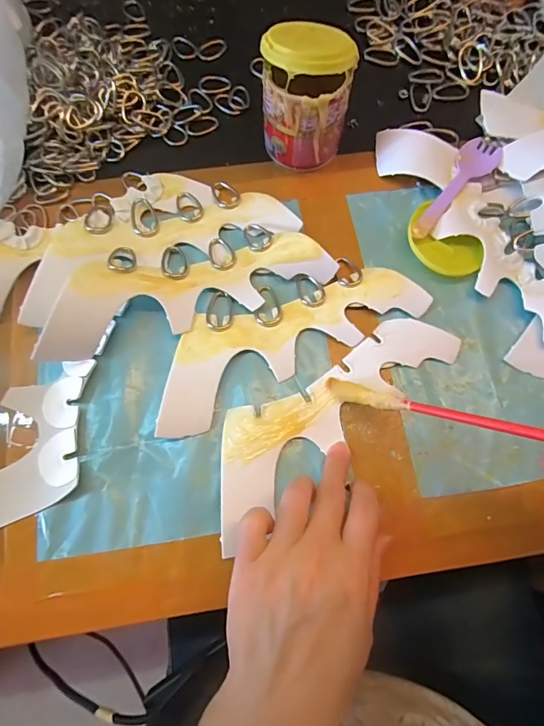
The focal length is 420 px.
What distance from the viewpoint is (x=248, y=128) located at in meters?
0.371

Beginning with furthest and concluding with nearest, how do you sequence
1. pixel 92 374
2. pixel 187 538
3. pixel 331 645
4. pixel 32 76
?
pixel 32 76 > pixel 92 374 > pixel 187 538 > pixel 331 645

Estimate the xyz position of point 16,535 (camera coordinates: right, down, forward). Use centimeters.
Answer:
(-16.9, 11.4, 27.9)

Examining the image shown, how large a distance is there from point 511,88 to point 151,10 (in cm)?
34.9

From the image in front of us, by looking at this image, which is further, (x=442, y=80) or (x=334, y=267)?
(x=442, y=80)

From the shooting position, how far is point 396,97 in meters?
0.379

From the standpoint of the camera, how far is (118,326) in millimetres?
314

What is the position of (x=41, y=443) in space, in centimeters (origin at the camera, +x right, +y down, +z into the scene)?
(-16.0, 5.6, 29.3)

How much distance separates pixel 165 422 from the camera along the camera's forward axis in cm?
28.7

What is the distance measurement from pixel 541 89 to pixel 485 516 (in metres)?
0.354

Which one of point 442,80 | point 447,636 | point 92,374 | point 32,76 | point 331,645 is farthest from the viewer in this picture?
point 447,636

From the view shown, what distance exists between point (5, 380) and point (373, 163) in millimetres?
340

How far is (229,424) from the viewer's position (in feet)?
0.956

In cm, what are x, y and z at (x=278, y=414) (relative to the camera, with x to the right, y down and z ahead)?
(0.4, 3.6, 29.3)

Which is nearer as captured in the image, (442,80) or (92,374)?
(92,374)

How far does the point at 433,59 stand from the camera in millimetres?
388

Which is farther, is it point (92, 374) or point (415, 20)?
point (415, 20)

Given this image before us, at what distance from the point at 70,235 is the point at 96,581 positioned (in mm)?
246

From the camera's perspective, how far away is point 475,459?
0.290 m

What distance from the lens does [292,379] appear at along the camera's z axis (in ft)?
1.005

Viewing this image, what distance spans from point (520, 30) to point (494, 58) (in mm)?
49

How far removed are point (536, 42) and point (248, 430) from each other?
45.7cm

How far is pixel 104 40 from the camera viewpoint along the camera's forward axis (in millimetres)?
381
